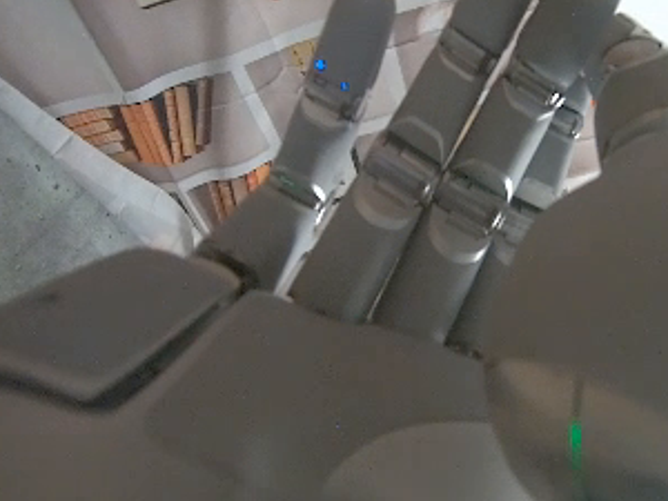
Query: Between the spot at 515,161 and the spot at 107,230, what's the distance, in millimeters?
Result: 831 millimeters.
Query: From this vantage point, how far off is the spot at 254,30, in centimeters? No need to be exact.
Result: 66 centimeters.
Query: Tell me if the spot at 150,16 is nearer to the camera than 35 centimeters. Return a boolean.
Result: False
